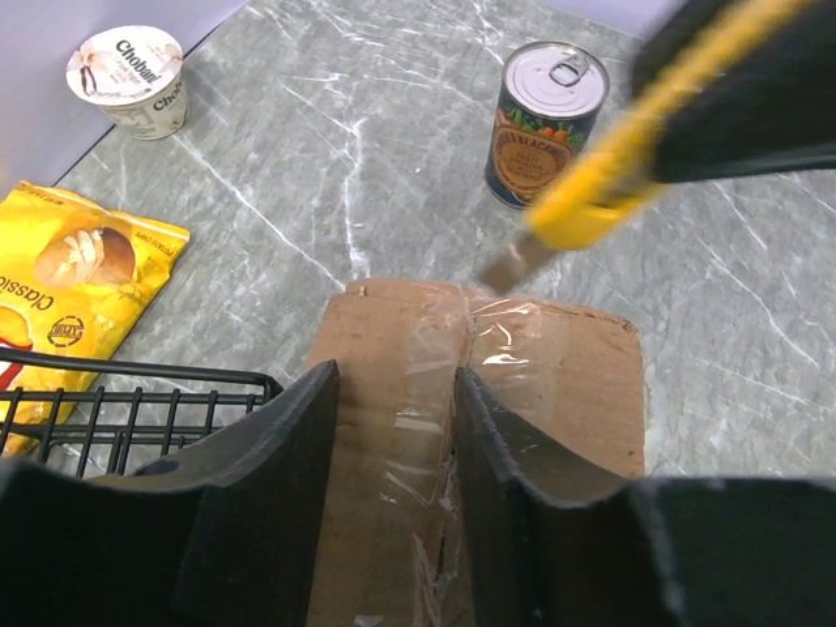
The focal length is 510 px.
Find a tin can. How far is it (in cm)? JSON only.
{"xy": [555, 85], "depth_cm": 35.6}
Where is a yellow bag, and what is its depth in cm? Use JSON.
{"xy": [85, 267], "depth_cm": 38.7}
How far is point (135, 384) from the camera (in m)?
0.376
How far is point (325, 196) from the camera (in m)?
0.444
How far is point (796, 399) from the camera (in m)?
0.373
